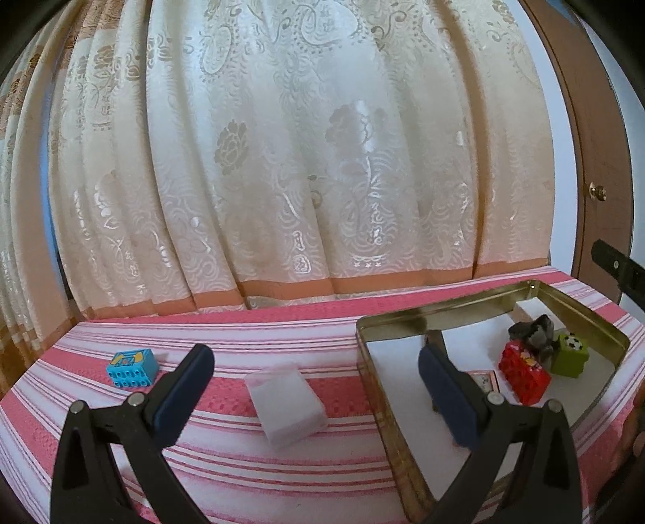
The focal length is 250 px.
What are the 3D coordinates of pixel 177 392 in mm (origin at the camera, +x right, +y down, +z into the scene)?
(-49, 42, 70)

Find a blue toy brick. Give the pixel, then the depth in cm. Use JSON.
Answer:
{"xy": [132, 367], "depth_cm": 21.9}

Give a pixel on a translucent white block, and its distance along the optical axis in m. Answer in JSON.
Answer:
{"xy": [287, 403], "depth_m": 0.183}

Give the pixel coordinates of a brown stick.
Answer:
(436,341)

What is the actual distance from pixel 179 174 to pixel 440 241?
0.430 m

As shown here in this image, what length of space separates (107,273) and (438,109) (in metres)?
0.677

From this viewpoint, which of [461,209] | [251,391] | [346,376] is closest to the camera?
[251,391]

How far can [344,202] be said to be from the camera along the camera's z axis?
1.162ft

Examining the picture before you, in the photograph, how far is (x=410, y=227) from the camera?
1.182 feet

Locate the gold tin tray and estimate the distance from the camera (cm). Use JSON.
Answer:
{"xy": [403, 319], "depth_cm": 25.4}

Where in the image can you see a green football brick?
(569, 355)

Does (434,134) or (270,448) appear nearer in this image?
(270,448)

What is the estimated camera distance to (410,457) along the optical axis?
3.81 inches

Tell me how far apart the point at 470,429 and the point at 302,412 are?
14.4 cm

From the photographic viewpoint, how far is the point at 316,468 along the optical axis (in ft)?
0.467

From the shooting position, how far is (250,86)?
26.6 centimetres

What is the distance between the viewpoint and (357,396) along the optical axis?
21.0 cm

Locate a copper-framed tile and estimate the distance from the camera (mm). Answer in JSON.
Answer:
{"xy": [484, 379], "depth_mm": 163}

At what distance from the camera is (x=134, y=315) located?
414mm

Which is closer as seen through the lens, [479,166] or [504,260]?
[479,166]

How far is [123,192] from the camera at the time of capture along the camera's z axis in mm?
308

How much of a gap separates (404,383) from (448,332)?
0.331ft

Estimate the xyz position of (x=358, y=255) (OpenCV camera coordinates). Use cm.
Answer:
(6.9, -3.2, 38.5)
